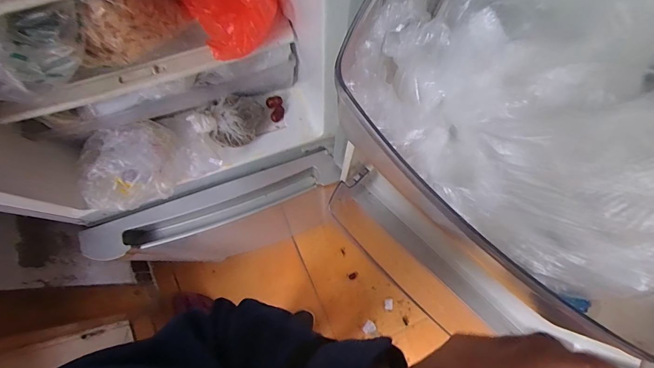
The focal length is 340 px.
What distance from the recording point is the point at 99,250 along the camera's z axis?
653mm

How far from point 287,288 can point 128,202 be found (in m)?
0.815

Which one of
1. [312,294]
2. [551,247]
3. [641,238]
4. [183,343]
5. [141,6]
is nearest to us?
[641,238]

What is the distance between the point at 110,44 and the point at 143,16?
0.052 m

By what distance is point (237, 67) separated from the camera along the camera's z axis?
547 mm

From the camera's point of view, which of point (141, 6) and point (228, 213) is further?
point (228, 213)

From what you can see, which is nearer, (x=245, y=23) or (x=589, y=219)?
(x=589, y=219)

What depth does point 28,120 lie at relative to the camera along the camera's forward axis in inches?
18.27

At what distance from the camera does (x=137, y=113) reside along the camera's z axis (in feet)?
1.770

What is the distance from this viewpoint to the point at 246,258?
129.7cm

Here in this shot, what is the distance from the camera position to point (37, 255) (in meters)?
0.892

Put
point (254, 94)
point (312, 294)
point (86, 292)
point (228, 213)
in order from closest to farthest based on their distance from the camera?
point (254, 94) < point (228, 213) < point (86, 292) < point (312, 294)

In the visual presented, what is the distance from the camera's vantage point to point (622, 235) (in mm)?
119

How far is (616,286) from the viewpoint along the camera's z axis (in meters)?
0.138

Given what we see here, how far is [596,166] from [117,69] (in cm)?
51.4

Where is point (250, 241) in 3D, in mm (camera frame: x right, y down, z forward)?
(-292, 218, 1290)

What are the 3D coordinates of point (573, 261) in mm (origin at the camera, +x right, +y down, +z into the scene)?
(97, 31, 134)

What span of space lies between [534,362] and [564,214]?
11.6 cm

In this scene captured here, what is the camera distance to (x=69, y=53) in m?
0.365

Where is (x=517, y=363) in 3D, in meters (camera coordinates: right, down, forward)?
(0.109, 0.102, 0.195)

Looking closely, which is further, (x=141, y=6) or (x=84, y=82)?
(x=84, y=82)

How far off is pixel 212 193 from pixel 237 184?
50 millimetres

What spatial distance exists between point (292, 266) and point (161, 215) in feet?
2.391
